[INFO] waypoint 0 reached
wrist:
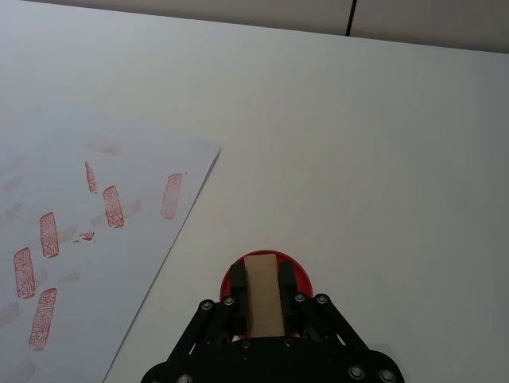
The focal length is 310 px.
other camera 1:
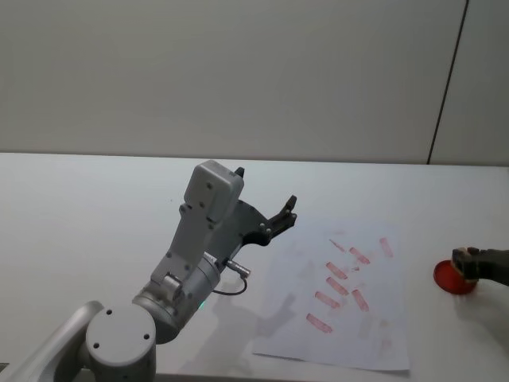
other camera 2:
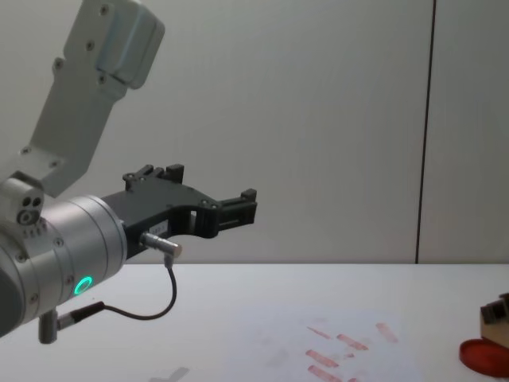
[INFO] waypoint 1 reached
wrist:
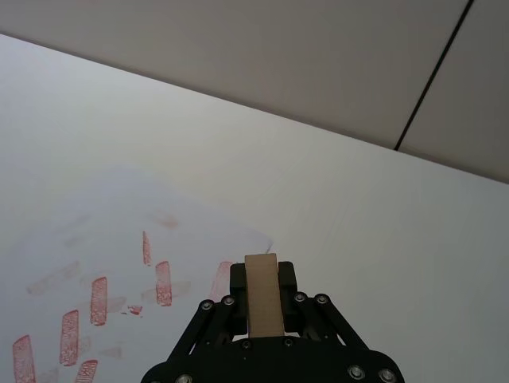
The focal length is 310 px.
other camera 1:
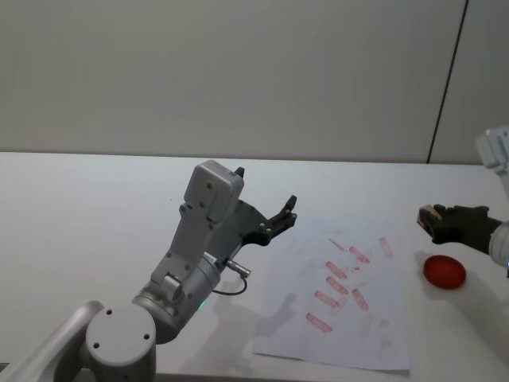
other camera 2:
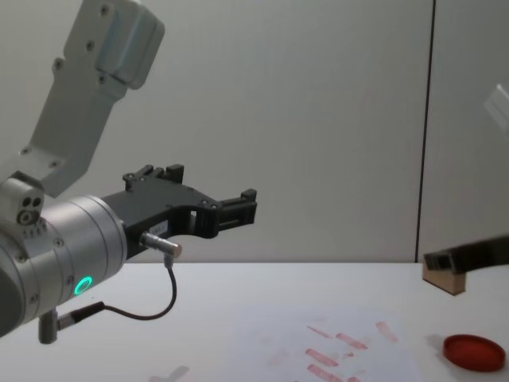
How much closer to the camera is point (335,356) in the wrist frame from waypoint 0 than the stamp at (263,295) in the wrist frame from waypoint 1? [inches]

2.5

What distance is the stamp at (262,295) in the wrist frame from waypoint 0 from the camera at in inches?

6.0

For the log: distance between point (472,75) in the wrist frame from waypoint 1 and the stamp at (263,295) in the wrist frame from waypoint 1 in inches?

11.4

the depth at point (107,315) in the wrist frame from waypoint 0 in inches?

8.7

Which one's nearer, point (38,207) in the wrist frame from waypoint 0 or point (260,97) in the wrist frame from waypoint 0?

point (38,207) in the wrist frame from waypoint 0

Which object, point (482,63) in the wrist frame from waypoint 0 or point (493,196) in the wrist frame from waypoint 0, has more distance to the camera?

point (482,63) in the wrist frame from waypoint 0

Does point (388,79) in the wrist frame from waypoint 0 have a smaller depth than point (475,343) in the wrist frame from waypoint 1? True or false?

false

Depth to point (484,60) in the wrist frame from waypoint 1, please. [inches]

11.0

